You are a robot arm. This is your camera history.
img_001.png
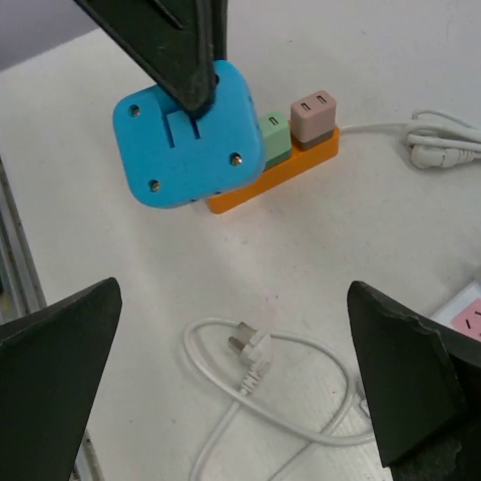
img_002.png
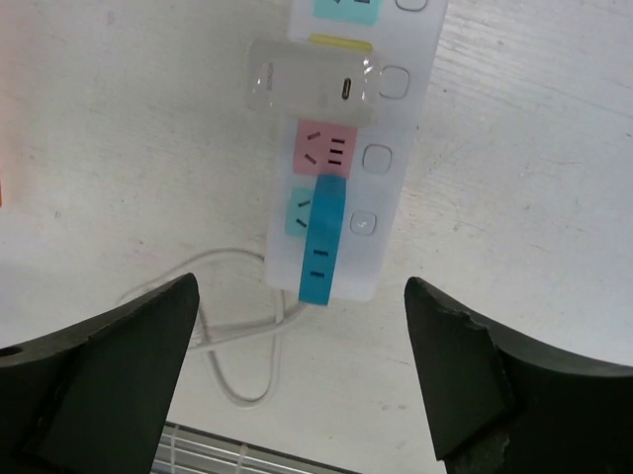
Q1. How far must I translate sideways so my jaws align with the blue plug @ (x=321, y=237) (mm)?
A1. right 8

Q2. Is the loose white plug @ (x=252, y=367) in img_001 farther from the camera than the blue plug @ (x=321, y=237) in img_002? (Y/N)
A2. Y

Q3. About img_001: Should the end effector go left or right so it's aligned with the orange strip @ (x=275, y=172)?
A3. right

